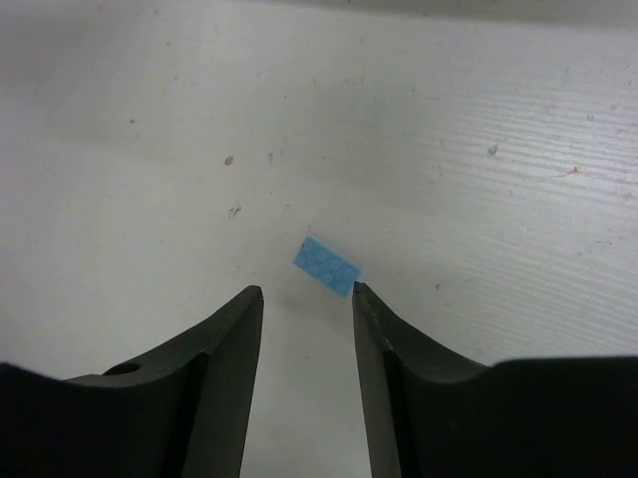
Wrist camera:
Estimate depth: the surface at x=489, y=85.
6.6 inches.
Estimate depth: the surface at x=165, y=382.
2.4 inches.
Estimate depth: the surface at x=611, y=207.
6.1 inches.
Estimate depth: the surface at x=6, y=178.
10.4 inches.
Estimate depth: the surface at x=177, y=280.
8.8 inches.
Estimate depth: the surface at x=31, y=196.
10.1 inches.
